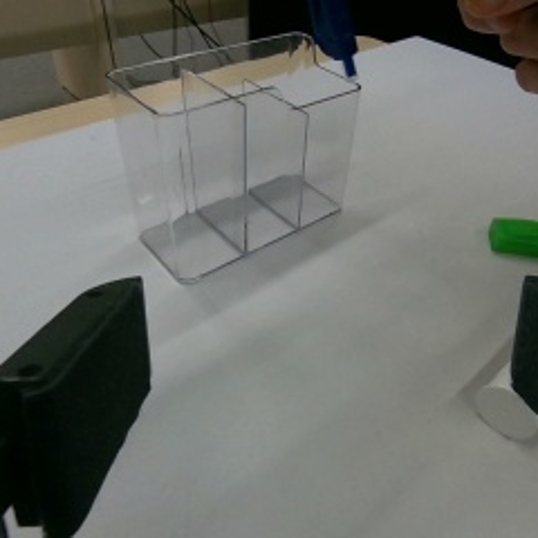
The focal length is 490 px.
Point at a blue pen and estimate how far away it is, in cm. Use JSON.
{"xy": [335, 34], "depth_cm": 20.1}
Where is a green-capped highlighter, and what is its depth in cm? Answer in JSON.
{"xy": [518, 236], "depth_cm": 30.0}
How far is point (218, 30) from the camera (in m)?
2.05
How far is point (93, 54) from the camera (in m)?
1.70
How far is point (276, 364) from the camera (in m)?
0.23
